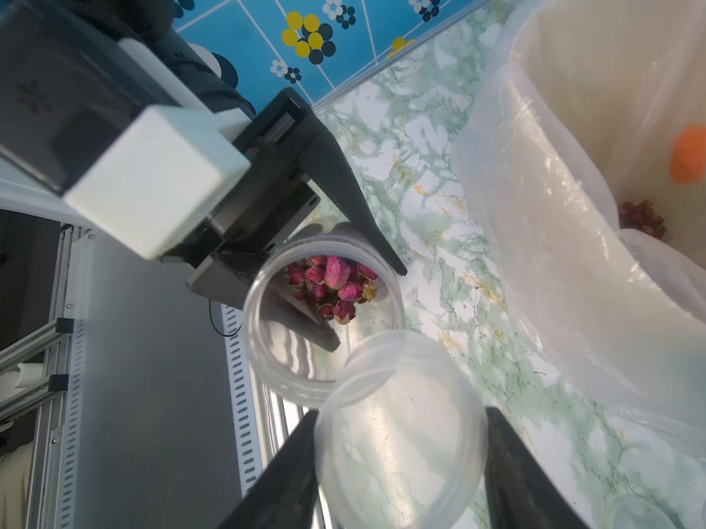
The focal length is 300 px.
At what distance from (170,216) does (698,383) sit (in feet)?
0.65

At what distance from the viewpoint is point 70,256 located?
0.74 meters

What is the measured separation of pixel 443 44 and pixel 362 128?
0.20 meters

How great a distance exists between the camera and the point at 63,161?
0.230ft

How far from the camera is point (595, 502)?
27.8 centimetres

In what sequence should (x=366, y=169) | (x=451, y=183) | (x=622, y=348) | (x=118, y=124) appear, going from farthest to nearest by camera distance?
(x=366, y=169), (x=451, y=183), (x=622, y=348), (x=118, y=124)

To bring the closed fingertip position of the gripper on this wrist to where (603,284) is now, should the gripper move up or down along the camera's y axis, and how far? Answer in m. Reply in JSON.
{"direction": "up", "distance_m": 0.040}

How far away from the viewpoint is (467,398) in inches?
3.32

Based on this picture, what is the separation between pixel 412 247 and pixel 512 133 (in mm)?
284

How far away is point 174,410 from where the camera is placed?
51.7 centimetres

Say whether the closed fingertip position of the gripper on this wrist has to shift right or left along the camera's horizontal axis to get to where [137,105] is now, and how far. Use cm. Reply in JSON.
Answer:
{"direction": "left", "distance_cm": 5.9}

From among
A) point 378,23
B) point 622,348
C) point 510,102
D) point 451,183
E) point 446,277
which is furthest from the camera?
point 378,23

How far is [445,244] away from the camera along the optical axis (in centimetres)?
41.1

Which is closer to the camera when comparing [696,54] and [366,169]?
[696,54]

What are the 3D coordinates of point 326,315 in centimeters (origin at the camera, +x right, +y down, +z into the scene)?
(-1.4, 2.9, 18.2)

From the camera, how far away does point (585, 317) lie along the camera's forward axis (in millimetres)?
134

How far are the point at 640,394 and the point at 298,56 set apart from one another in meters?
0.66

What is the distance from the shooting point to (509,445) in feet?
0.24

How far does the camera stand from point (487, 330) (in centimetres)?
36.0

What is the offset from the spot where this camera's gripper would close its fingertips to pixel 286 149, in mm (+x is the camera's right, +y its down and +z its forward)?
(-43, -100, 49)

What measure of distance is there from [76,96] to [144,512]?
614 mm

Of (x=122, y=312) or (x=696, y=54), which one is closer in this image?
(x=696, y=54)

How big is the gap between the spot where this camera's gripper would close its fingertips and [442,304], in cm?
31.7

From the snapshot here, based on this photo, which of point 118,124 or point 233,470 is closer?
point 118,124

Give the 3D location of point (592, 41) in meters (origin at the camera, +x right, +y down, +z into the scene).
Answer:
(0.155, -0.136, 0.171)

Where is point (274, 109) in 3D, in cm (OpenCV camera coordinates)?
(-3.7, -7.0, 14.7)

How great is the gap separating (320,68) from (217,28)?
0.588 feet
